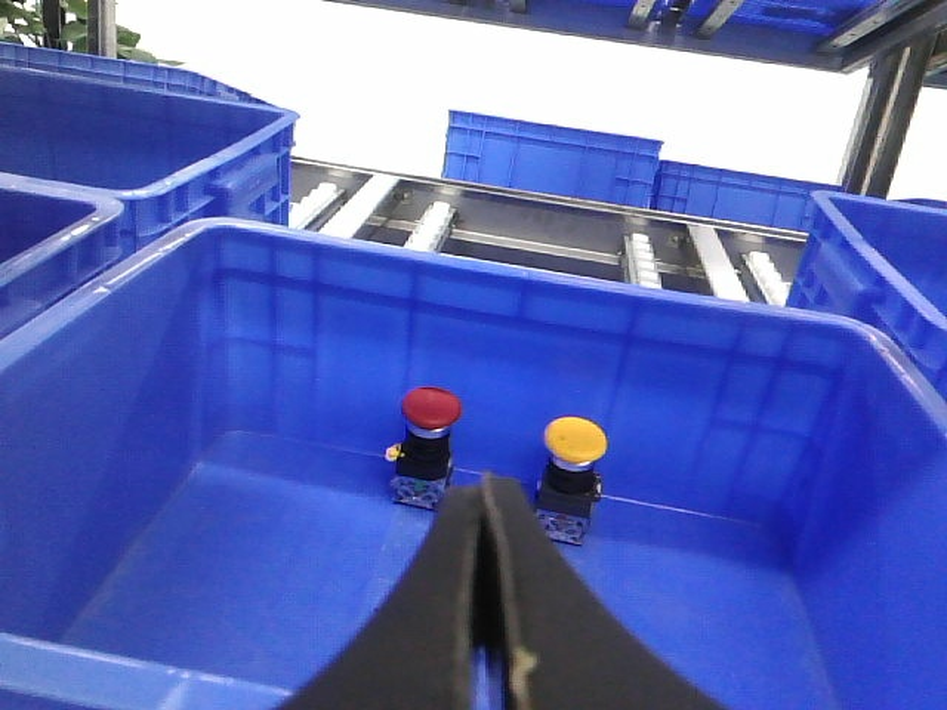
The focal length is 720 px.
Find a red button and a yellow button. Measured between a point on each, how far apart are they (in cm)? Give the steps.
Red button: pixel (432, 407), depth ≈ 43.7 cm
Yellow button: pixel (577, 440), depth ≈ 42.3 cm
Difference across the image ≈ 8.7 cm
Depth difference = 43.7 − 42.3 = 1.4 cm
Straight-line distance = √(difference across the image² + depth difference²) = √(8.7² + 1.4²) = 8.8 cm
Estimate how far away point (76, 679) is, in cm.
18.7
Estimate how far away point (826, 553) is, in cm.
41.2
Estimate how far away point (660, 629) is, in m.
0.403
